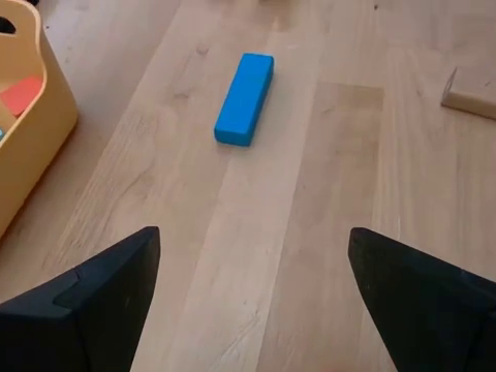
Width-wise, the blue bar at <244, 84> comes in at 3 centimeters.
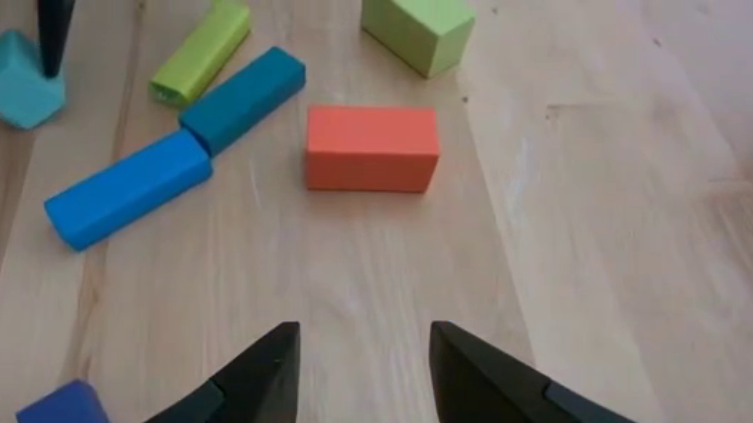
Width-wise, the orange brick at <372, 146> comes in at 4 centimeters.
